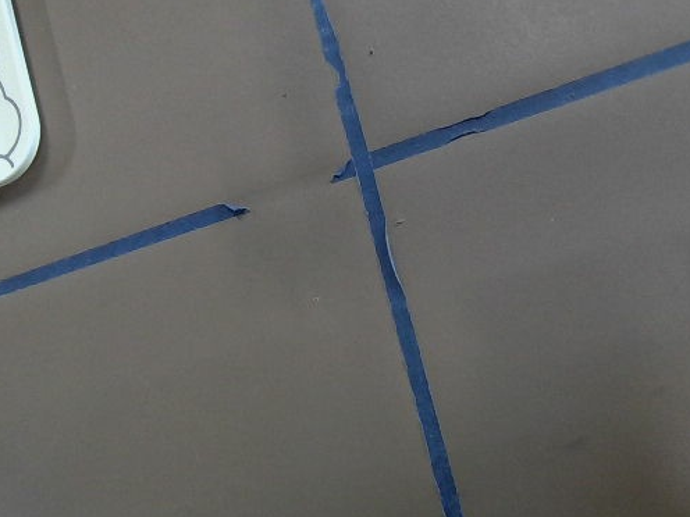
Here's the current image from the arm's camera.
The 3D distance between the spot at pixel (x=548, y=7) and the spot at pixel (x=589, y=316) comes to 6.3 inches.
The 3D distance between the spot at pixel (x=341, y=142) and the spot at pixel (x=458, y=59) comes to 3.0 inches.
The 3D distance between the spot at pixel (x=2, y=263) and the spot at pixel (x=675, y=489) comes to 16.5 inches.
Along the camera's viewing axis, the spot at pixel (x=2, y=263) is 17.0 inches out.
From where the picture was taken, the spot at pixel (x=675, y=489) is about 11.7 inches away.
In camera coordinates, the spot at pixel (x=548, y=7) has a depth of 12.9 inches.
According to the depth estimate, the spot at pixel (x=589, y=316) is 12.4 inches from the camera.
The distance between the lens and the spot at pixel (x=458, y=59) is 13.5 inches.
